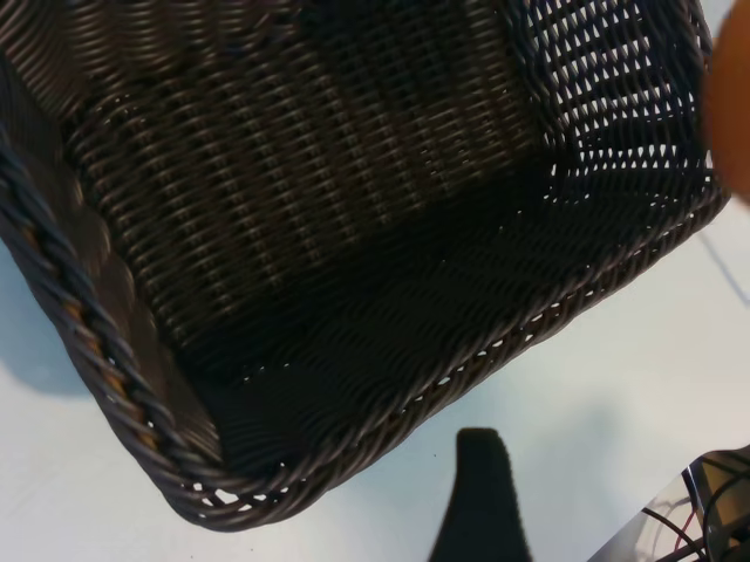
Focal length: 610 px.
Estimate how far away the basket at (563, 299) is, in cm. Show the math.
True size ~ 22.1 cm
Edges: (18, 266), (652, 266)
Apparent size = 652 - 18 = 634 px
Distance from the camera = focal length * true size / apparent size = 610 * 22.1 / 634 = 21.3 cm
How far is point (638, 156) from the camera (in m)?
0.280
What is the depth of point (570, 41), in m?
0.282
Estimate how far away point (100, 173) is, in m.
0.213
